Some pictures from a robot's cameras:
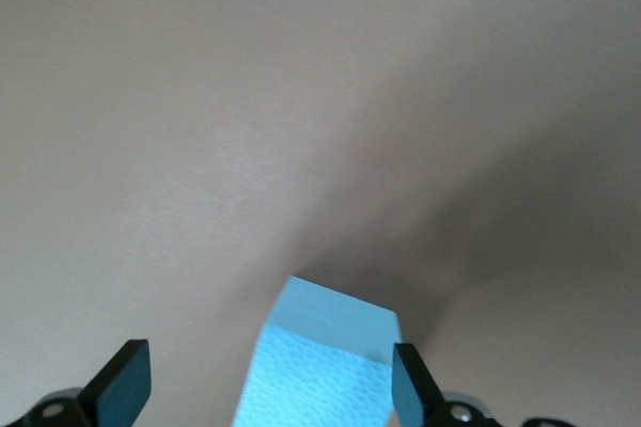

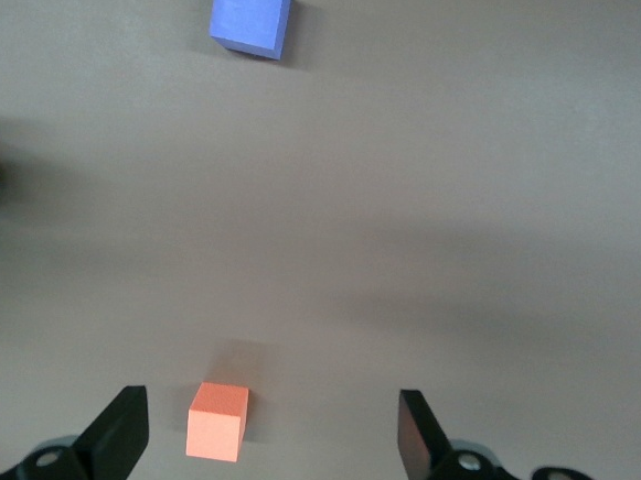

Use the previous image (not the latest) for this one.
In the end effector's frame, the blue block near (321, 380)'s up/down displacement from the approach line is 0.010 metres down.
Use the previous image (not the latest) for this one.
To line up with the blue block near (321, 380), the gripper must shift right.
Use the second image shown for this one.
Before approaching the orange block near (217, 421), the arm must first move 0.086 metres to the left and 0.183 metres down.
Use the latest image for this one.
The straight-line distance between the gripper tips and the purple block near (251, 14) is 0.337 metres.
